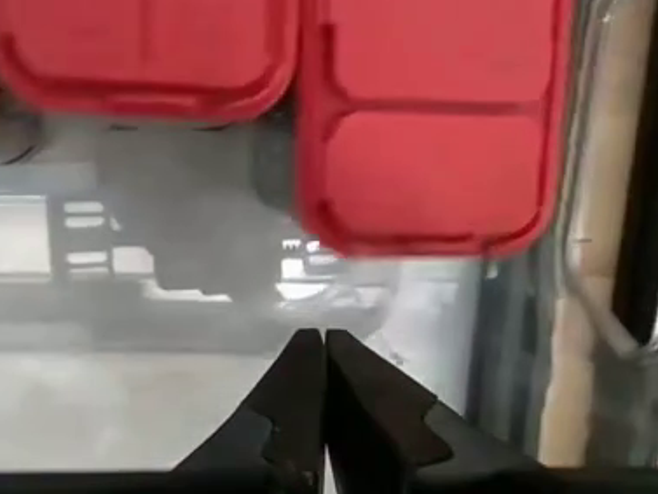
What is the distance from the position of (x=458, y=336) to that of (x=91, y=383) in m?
0.128

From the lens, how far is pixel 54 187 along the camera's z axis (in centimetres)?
16.8

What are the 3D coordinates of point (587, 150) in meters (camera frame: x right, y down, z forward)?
(0.088, -0.033, 0.203)

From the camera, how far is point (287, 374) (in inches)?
3.25

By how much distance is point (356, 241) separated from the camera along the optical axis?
0.101 meters

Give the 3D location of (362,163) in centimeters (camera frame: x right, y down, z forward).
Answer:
(0.5, -1.4, 9.9)

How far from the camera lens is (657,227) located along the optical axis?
0.689ft

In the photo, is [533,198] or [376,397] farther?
[533,198]

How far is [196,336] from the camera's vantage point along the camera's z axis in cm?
18.6

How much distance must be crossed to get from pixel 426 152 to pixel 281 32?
0.106ft

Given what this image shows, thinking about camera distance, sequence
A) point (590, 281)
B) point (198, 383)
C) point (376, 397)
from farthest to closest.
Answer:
1. point (590, 281)
2. point (198, 383)
3. point (376, 397)

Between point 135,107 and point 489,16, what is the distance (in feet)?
0.204

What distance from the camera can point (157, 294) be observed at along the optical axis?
0.593ft

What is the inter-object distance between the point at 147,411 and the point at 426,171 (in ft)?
0.439

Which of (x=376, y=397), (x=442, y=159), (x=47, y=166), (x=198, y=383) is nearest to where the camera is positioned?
(x=376, y=397)

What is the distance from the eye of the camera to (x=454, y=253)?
107 mm

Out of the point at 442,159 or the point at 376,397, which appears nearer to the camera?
the point at 376,397

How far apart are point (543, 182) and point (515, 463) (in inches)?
2.45

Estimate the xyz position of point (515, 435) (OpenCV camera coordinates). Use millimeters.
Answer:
(68, 69, 213)

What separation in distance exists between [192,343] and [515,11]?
5.35 inches

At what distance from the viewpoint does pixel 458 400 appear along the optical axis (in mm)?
213

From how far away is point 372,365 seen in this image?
3.45 inches

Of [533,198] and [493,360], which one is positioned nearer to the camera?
[533,198]
